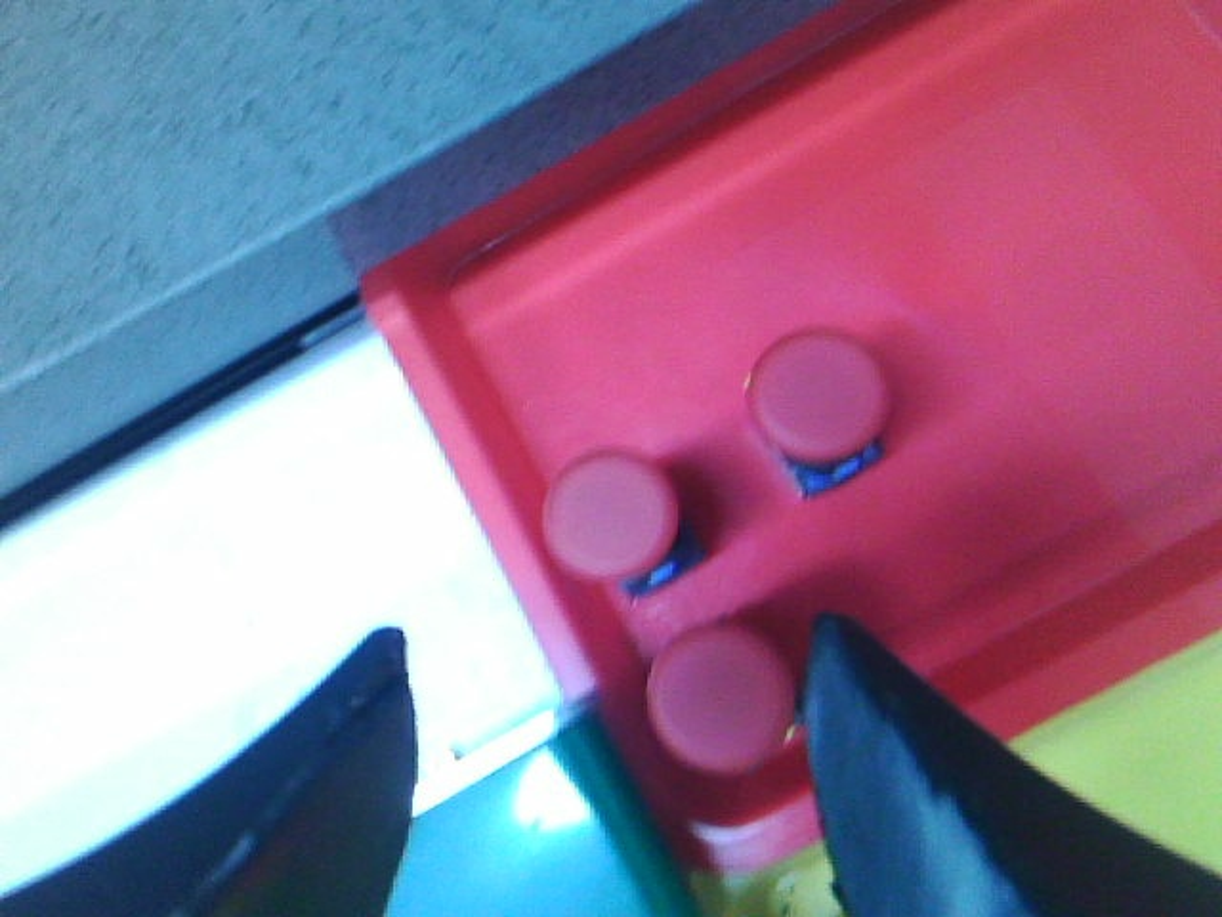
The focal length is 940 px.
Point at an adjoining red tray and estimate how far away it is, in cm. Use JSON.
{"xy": [978, 190], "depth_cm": 33.3}
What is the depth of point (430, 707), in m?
0.336
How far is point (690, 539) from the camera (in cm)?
30.0
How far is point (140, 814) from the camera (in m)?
0.347
